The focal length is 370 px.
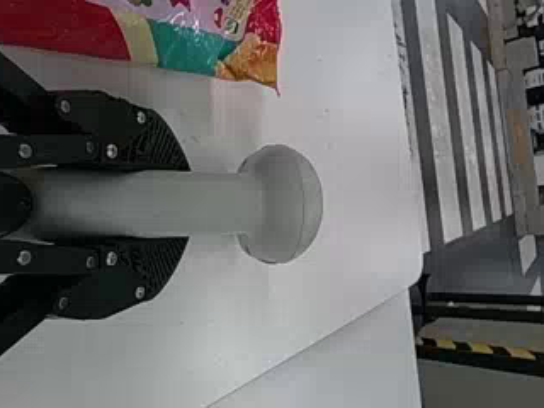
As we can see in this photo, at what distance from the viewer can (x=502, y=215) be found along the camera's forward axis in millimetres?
4683

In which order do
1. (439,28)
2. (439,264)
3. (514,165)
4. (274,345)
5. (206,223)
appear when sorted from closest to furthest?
(206,223), (274,345), (439,264), (439,28), (514,165)

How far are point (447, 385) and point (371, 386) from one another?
1.947 metres

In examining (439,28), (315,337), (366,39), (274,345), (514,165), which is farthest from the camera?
(514,165)

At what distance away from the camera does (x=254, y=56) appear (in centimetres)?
24.0

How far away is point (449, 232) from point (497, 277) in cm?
176.5

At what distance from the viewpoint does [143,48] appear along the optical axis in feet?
0.637

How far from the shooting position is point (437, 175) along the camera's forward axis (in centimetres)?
287.7

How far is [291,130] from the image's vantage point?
0.332 m

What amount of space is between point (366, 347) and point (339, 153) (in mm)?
266

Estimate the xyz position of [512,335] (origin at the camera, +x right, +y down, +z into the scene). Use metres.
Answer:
(1.344, 0.739, 1.951)

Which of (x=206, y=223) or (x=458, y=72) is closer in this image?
(x=206, y=223)

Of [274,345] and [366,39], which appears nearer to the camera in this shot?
[274,345]

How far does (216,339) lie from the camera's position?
0.254 m

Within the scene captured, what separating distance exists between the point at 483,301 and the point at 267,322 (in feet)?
7.949

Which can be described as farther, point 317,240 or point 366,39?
point 366,39

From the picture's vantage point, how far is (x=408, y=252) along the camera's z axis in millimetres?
489

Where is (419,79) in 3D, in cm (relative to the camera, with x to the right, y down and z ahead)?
(114.3, -97.1, 277.3)

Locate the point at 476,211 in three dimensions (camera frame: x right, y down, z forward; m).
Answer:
(2.139, 0.081, 3.685)

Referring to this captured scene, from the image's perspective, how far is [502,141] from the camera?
5.186 metres

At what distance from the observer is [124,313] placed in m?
0.212

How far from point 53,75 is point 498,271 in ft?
16.570

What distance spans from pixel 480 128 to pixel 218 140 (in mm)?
4720
